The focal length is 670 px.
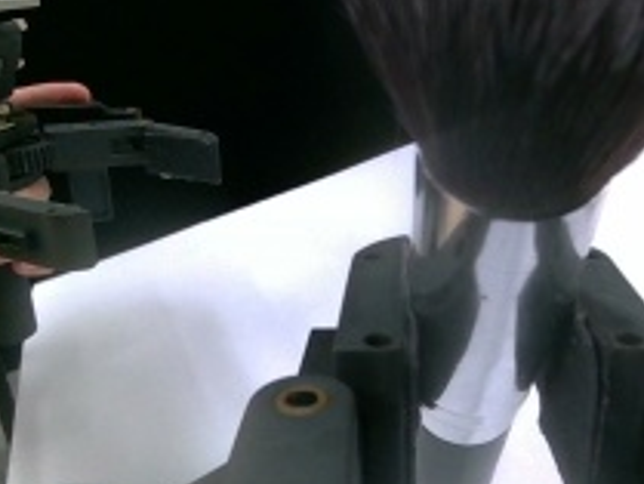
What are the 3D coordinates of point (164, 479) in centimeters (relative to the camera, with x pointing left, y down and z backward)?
(7.1, 10.9, -31.7)

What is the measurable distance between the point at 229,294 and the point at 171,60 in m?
0.717

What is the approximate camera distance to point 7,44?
0.312 metres

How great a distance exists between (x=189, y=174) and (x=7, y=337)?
11.4cm

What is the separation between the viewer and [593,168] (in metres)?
0.064

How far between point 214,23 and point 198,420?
0.847 meters

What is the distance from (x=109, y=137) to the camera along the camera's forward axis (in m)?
0.332

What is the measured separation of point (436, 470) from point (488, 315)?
0.041m

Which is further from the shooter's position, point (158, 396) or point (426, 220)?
point (158, 396)

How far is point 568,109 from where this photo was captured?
0.059 m

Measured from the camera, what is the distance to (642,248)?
13.88 inches

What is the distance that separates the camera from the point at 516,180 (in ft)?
0.217

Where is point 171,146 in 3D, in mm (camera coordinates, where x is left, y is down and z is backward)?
(72, -46, -338)

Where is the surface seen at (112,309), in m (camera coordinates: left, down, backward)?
(0.138, 0.046, -0.472)

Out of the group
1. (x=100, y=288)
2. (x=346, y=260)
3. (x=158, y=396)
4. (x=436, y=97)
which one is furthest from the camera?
(x=100, y=288)

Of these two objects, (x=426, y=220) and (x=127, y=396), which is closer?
(x=426, y=220)

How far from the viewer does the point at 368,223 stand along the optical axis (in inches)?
18.51

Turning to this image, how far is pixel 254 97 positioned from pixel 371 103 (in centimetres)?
20.8

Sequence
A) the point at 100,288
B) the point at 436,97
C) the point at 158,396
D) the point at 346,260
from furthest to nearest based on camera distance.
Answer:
the point at 100,288 > the point at 346,260 > the point at 158,396 > the point at 436,97

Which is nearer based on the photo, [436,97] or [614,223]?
[436,97]

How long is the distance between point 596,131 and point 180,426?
317mm

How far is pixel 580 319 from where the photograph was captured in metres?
0.078

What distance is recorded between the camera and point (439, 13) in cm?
5.9
